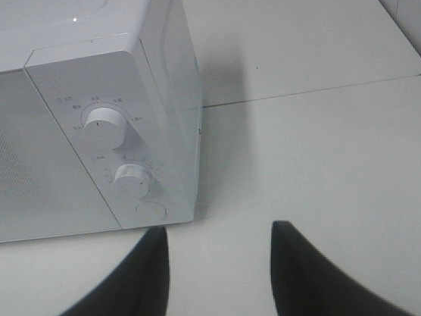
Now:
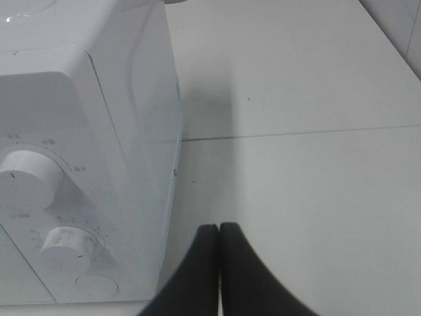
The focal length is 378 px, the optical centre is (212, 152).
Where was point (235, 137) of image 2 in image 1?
[246, 101]
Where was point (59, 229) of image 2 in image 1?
[125, 165]
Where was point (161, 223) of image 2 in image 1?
[193, 168]
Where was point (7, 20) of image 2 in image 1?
[74, 19]
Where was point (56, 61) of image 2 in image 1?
[120, 44]
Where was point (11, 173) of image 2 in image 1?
[96, 122]
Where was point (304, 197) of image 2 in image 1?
[306, 142]
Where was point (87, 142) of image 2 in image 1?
[143, 98]
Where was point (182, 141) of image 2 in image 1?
[203, 107]
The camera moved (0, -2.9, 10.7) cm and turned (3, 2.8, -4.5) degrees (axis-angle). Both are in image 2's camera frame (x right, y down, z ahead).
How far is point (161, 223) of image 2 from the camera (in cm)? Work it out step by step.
Same point in image 1: (193, 168)
Lens distortion: small
Corrected for the turn = (193, 168) rotated by (-3, -2.8, 4.5) degrees = (172, 186)
Shift in y = 186 - 223 = -37 px
Pixels from centre = 186 - 152 = 34 px
Depth = (focal length × move down - pixels from centre × move ahead) / shift = (378 × (-2.9) - 34 × 10.7) / (-37) = (-1096.2 - 363.8) / (-37) = -1460 / (-37) = 39.5 cm
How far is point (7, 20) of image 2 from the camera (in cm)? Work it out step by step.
Same point in image 1: (74, 19)
Lens distortion: small
Corrected for the turn = (74, 19) rotated by (-3, -2.8, 4.5) degrees = (66, 28)
Shift in x = 66 - 7 = 59 px
Pixels from centre = 66 - 212 = -146 px
Depth = (focal length × move right - pixels from centre × move ahead) / shift = (378 × 0 - (-146) × 10.7) / 59 = (0 - (-1562.2)) / 59 = 1562.2 / 59 = 26.5 cm
